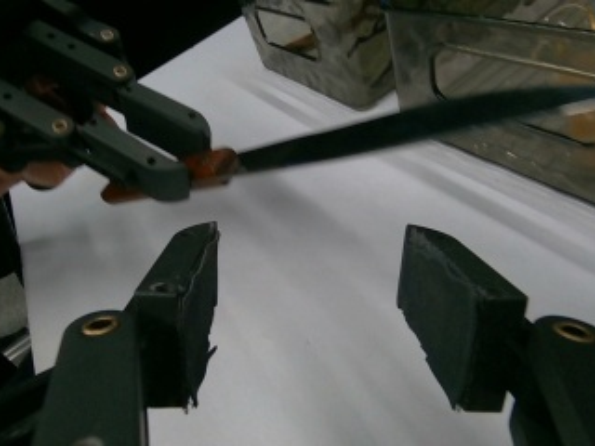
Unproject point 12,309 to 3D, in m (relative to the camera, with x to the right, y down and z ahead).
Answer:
(-0.904, 0.274, 1.211)

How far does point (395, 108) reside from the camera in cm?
27.7

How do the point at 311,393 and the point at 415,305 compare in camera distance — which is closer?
the point at 415,305

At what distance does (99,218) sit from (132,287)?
91 millimetres

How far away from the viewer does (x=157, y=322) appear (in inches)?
2.59

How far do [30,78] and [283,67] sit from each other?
213 mm

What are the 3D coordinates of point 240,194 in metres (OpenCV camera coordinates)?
(-0.038, -0.019, 0.269)

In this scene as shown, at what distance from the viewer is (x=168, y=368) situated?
0.07 m

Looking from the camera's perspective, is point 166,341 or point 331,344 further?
point 331,344

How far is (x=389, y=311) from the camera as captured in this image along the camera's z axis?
0.595ft

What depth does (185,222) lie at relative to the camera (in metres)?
0.27

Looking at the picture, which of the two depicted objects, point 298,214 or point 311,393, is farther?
point 298,214

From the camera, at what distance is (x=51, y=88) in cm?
18.3

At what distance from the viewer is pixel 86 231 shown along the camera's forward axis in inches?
11.68

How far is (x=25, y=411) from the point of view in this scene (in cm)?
5.8

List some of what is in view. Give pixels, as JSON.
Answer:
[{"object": "blade", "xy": [423, 125]}]

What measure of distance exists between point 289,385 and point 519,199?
13.8 centimetres

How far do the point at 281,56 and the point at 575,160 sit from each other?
0.23 m
